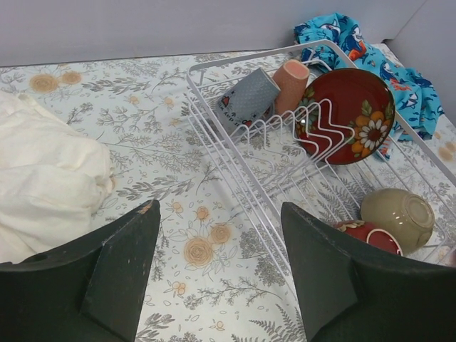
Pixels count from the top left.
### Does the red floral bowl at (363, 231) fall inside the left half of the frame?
no

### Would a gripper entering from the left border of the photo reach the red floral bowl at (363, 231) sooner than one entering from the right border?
no

